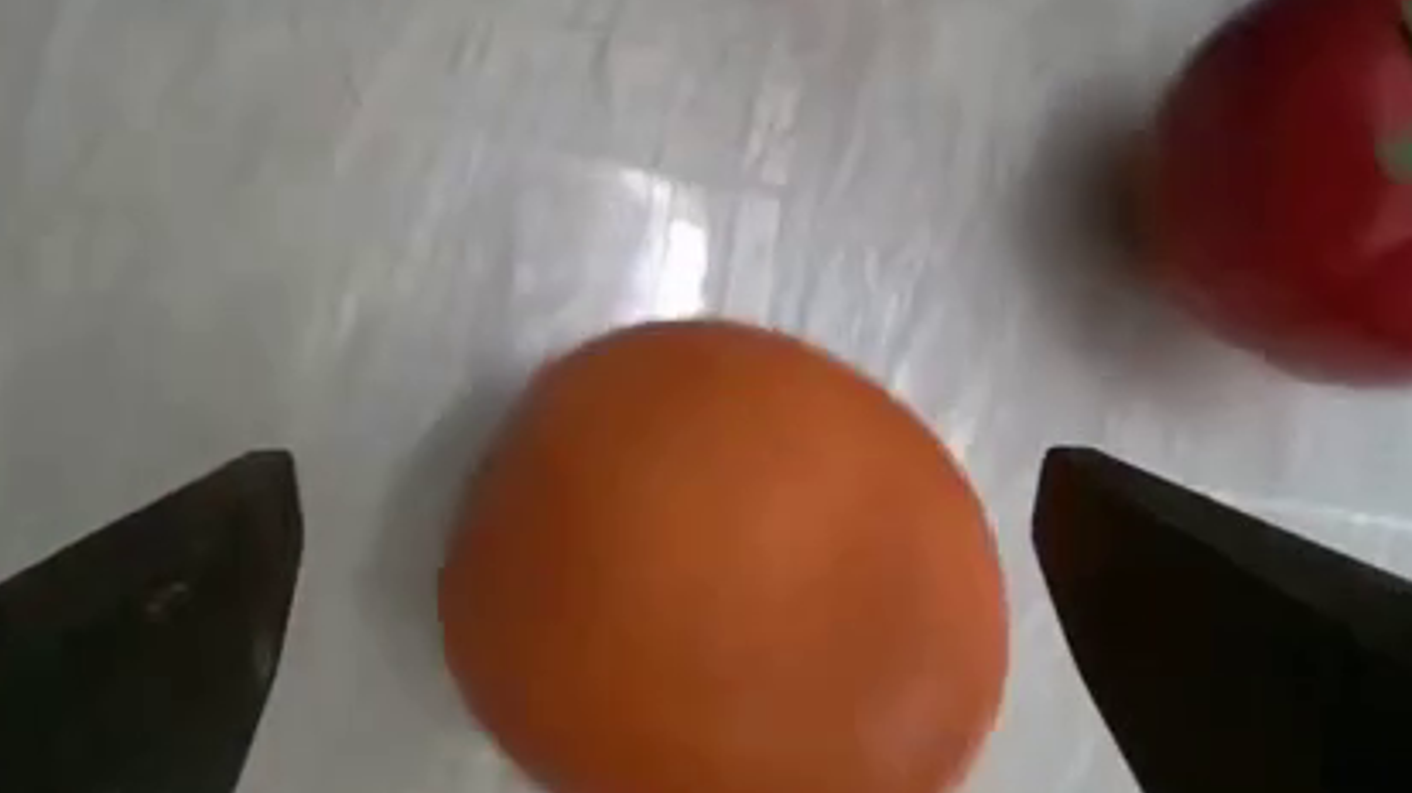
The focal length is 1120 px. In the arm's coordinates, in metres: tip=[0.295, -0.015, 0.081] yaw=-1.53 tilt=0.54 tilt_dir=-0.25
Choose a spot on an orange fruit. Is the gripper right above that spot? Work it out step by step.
Orange fruit: pixel (726, 589)
Going straight down, the gripper lands at: (620, 499)
Error right in the picture ≈ 0.012 m
Error up in the picture ≈ -0.009 m
Picture right, in the arm's axes = (cos(yaw), sin(yaw)) = (cos(-1.53), sin(-1.53)) = (0.041, -0.999)
Picture up, in the arm's axes = (-sin(yaw), cos(yaw)) = (0.999, 0.041)
Move = error right × picture right + error up × picture up = 0.012 × (0.041, -0.999) + (-0.009) × (0.999, 0.041) = (-0.008, -0.012) m
New position = tip + move = (0.295, -0.015) + (-0.008, -0.012) = (0.287, -0.027) m
Length of the move = √((-0.008)² + (-0.012)²) = 0.014 m
Lined up (within 0.02 m)? 0.014 < 0.02, so yes
